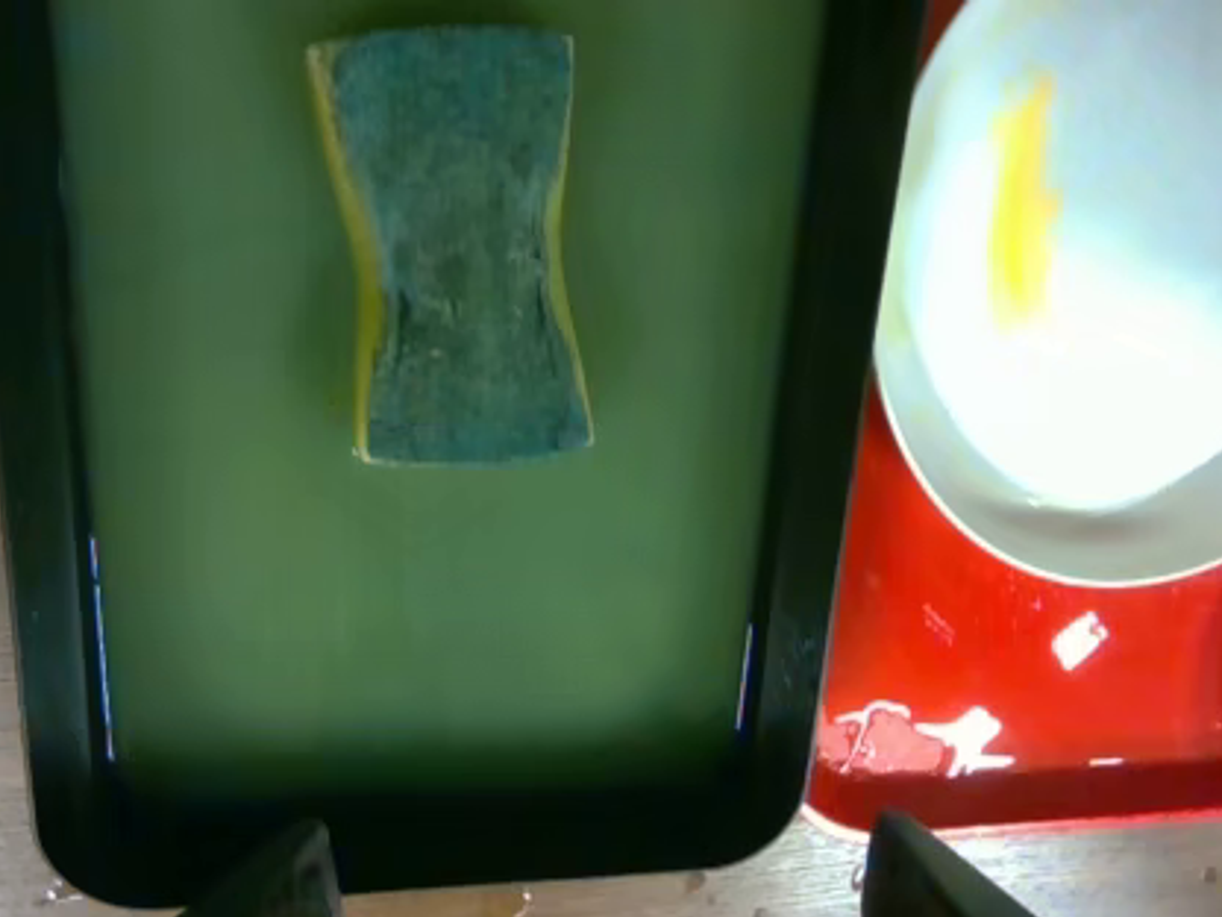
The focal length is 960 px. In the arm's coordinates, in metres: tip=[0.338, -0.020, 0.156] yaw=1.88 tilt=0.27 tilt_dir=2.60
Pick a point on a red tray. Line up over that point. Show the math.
Red tray: pixel (1129, 686)
Where the gripper would land: (477, 489)
Offset right in the picture ~ 0.214 m
Offset up in the picture ~ -0.076 m
Picture right, in the arm's axes = (cos(yaw), sin(yaw)) = (cos(1.88), sin(1.88)) = (-0.304, 0.953)
Picture up, in the arm's axes = (-sin(yaw), cos(yaw)) = (-0.953, -0.304)
Move = offset right * picture right + offset up * picture up = 0.214 * (-0.304, 0.953) + (-0.076) * (-0.953, -0.304) = (0.007, 0.227) m
New position = tip + move = (0.338, -0.020) + (0.007, 0.227) = (0.345, 0.207) m
Distance to move = sqrt(0.007**2 + 0.227**2) = 0.227 m
Lined up before moving (within 0.02 m)? 0.227 >= 0.02, so no
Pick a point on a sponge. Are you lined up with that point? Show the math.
Sponge: pixel (445, 101)
Where the gripper would land: (477, 489)
Offset right in the picture ~ -0.007 m
Offset up in the picture ~ 0.090 m
Picture right, in the arm's axes = (cos(yaw), sin(yaw)) = (cos(1.88), sin(1.88)) = (-0.304, 0.953)
Picture up, in the arm's axes = (-sin(yaw), cos(yaw)) = (-0.953, -0.304)
Move = offset right * picture right + offset up * picture up = -0.007 * (-0.304, 0.953) + 0.090 * (-0.953, -0.304) = (-0.084, -0.034) m
New position = tip + move = (0.338, -0.020) + (-0.084, -0.034) = (0.254, -0.054) m
Distance to move = sqrt((-0.084)**2 + (-0.034)**2) = 0.091 m
Lined up (within 0.02 m)? 0.091 >= 0.02, so no
